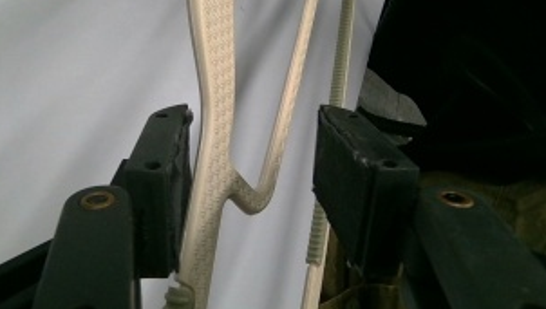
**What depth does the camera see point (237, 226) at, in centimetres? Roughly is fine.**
21 cm

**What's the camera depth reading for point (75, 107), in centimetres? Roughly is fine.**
18 cm

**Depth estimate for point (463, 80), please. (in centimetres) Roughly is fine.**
42 cm

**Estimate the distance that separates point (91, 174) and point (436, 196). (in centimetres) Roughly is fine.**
15 cm

